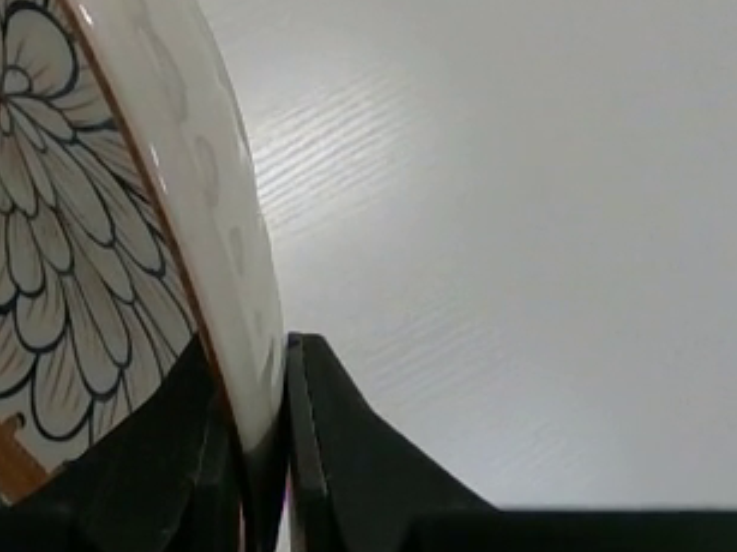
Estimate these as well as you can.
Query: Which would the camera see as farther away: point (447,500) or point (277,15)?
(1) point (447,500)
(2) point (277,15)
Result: 2
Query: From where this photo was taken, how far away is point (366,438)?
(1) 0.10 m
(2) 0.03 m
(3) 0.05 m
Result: 1
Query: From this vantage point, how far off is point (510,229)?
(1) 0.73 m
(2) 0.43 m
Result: 2
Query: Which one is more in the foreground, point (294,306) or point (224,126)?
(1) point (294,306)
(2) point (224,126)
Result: 2
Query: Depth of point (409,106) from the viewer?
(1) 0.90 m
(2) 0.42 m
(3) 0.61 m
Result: 2
